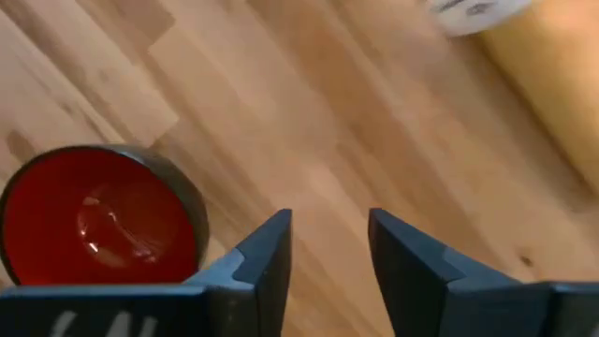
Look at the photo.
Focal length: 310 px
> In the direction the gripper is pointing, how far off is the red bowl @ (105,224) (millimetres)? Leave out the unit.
74
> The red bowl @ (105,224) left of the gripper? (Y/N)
Y
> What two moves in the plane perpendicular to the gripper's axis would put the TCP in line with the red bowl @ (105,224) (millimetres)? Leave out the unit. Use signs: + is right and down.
[-140, 46]
